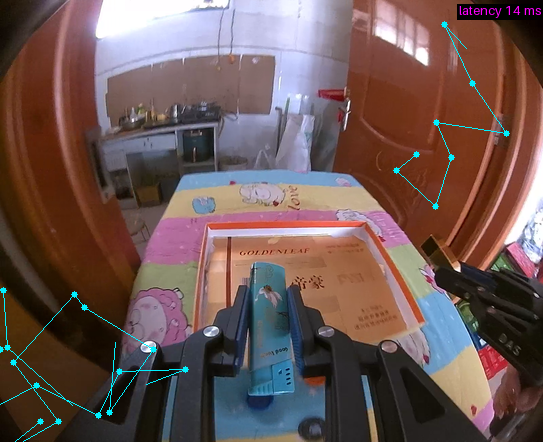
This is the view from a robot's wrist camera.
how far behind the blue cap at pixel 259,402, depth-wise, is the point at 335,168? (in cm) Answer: 99.9
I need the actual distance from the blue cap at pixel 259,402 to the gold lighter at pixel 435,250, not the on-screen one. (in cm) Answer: 22.3
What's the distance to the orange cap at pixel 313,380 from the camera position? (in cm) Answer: 19.2
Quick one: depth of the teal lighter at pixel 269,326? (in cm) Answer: 10.5
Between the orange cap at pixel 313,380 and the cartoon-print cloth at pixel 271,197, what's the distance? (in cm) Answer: 39.1
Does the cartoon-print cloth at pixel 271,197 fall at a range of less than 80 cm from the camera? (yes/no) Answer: yes
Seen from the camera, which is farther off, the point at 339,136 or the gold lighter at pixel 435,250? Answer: point at 339,136
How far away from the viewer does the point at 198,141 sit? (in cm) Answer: 157.1
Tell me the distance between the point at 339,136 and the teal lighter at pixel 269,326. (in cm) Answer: 120.8
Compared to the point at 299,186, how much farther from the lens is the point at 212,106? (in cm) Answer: 88.9
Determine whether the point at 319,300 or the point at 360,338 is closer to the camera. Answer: point at 360,338
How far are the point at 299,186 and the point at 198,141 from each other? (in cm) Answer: 141.0
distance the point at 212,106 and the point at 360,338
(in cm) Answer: 180.7
